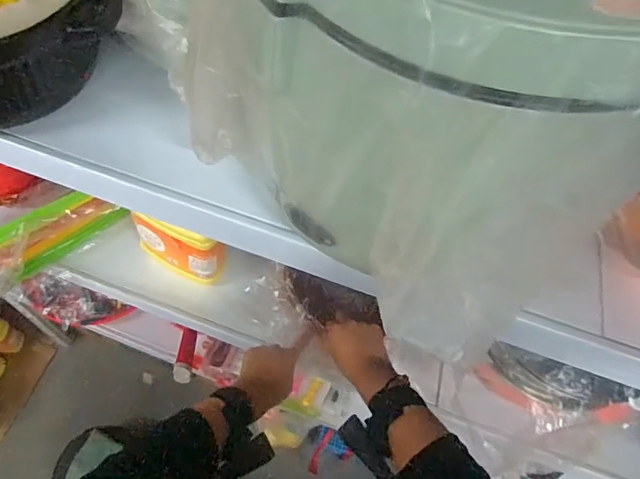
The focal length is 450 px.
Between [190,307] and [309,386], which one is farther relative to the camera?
[309,386]

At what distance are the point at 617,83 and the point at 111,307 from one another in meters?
1.030

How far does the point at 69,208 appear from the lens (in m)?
0.664

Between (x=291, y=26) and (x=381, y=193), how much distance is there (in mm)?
100

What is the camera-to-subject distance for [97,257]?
71.3 centimetres

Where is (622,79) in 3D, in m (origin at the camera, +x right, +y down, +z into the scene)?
(0.115, -0.063, 0.192)

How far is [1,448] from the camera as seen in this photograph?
4.039 ft

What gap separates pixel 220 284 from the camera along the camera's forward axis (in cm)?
72.8

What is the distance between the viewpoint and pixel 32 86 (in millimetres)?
368

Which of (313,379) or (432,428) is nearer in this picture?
(432,428)

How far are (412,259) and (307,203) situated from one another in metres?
0.077

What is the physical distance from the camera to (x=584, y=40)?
0.587 ft

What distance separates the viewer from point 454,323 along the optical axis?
0.333 meters

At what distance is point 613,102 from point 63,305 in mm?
774

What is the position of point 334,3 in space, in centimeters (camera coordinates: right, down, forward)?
(0.5, -10.4, 19.6)

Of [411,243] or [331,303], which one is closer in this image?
[411,243]

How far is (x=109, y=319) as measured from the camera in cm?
100.1

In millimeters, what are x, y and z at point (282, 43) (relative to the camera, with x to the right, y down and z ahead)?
(-21, -102, 228)

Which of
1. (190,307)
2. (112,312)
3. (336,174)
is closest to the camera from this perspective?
(336,174)

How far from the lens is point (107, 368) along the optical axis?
4.639 feet

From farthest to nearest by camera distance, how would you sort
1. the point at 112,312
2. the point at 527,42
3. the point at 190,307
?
1. the point at 112,312
2. the point at 190,307
3. the point at 527,42

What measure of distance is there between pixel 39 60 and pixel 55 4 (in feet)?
0.184

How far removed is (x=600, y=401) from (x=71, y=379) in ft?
4.532
